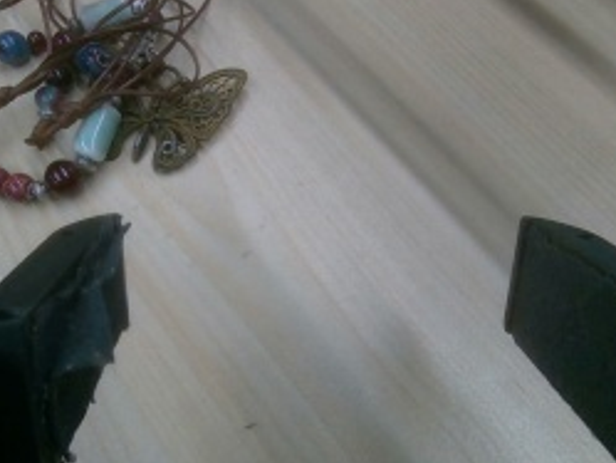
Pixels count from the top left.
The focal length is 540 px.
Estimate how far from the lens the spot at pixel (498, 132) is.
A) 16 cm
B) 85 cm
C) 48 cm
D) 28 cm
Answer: A
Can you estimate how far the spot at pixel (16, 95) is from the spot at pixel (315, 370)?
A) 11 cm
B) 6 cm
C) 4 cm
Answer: A
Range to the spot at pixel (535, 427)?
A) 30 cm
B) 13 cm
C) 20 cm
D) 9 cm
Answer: B
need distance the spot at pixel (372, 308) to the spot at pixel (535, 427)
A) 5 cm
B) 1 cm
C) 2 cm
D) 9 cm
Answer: A
